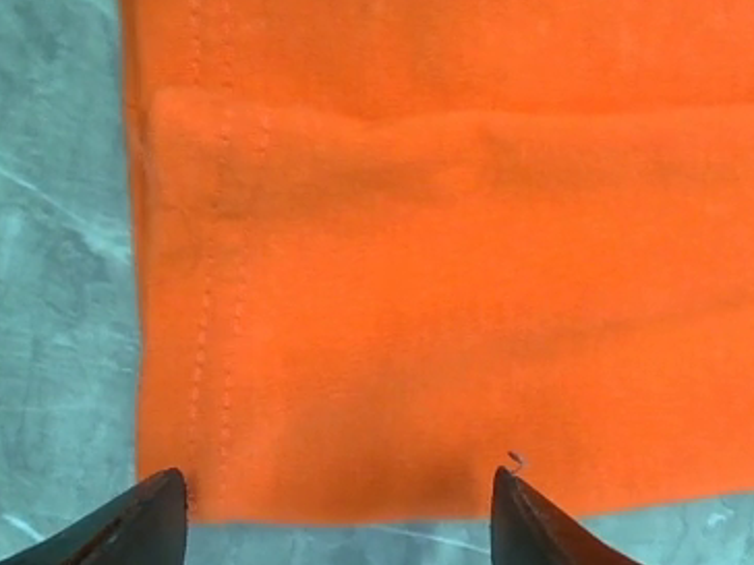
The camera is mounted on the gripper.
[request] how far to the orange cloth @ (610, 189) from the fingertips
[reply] 80 millimeters away.
